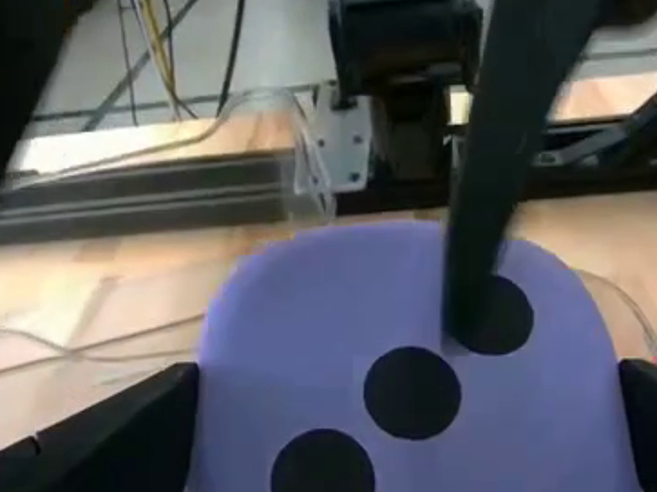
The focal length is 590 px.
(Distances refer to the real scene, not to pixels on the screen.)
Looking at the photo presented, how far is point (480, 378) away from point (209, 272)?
0.315m

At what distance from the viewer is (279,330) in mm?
106

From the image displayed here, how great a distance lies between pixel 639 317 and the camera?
0.301 m

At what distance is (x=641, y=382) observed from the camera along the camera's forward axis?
9.3 cm

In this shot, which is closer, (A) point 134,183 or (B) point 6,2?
(B) point 6,2

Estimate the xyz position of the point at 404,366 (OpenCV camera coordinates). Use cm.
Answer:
(1.3, 2.1, 10.1)

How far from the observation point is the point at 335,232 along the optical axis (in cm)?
11.6

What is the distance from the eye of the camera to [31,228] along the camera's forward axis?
0.460m

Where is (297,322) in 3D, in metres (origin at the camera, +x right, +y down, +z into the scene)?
(-0.005, 0.014, 0.107)

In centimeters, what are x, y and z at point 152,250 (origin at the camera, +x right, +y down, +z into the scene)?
(-12.4, 0.4, 42.5)

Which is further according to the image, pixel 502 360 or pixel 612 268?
pixel 612 268

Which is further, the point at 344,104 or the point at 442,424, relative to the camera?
the point at 344,104

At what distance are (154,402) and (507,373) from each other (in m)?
0.058

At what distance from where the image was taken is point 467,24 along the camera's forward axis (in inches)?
13.33

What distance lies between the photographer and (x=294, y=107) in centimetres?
53.3

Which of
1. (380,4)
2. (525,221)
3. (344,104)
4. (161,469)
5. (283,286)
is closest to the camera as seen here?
(161,469)

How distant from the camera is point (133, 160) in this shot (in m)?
0.503

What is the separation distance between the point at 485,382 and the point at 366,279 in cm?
2.9

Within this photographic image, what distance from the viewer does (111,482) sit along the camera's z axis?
75 millimetres

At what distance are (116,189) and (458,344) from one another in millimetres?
417

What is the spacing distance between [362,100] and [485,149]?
395mm

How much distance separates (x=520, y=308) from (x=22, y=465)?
0.081 meters

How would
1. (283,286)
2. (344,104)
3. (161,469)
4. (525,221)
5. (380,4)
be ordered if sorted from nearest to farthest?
(161,469)
(283,286)
(380,4)
(525,221)
(344,104)
